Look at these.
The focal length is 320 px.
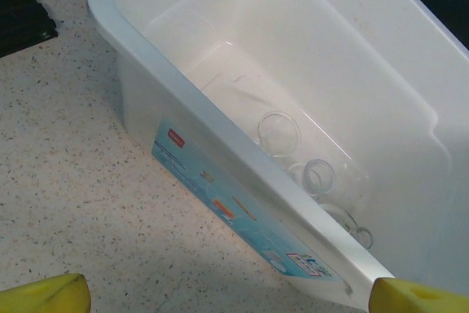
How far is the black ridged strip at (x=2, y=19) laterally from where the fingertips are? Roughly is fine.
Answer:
left 22 centimetres
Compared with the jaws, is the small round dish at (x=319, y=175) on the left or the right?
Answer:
right
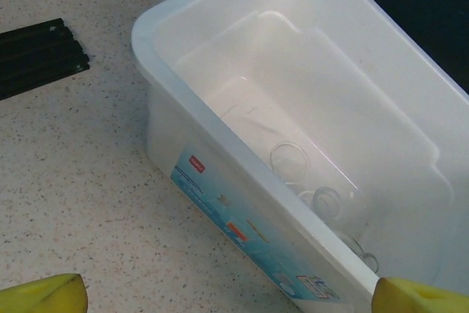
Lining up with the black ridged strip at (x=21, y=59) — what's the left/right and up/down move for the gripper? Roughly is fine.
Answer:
left 22 centimetres and up 3 centimetres
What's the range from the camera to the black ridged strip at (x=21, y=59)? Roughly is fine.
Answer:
33 centimetres
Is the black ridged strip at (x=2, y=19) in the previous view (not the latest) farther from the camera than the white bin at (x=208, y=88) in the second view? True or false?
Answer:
false
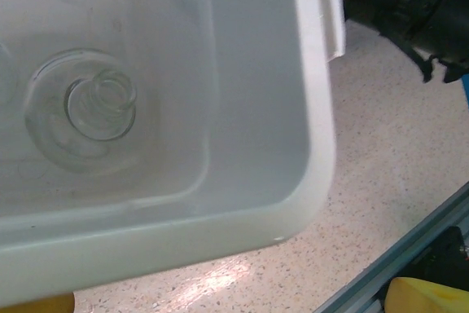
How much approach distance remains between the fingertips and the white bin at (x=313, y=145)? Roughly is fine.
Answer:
4 centimetres
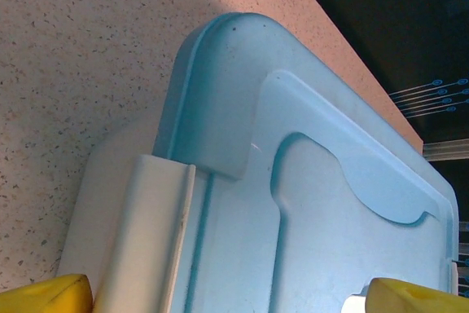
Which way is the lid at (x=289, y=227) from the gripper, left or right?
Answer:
right
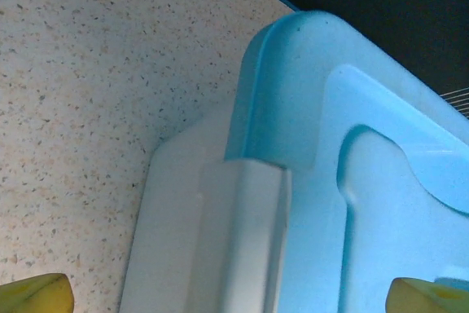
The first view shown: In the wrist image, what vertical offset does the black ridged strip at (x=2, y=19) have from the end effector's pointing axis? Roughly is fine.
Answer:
up 7 centimetres
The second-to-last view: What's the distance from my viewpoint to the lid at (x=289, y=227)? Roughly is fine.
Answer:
13 centimetres
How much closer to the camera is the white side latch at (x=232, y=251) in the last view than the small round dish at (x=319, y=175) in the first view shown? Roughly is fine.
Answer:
29 centimetres
